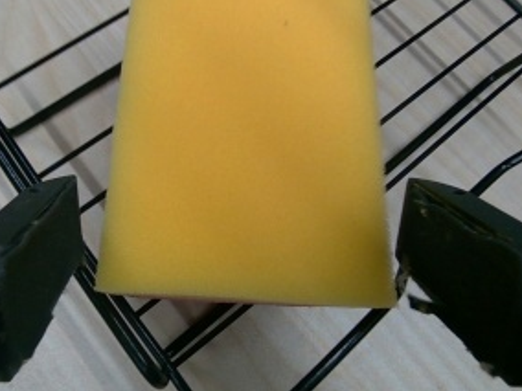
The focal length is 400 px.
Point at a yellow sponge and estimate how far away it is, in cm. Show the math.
Location: (247, 125)
Edge pixels: (114, 130), (379, 130)
Span in pixels = 379 − 114 = 265 px
Physical span ≈ 6.6 cm
Distance = focal length × physical span / span in pixels = 400 × 6.6 / 265 = 10.0 cm
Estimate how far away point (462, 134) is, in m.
0.18
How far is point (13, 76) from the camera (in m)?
0.17
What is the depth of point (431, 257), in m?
0.08
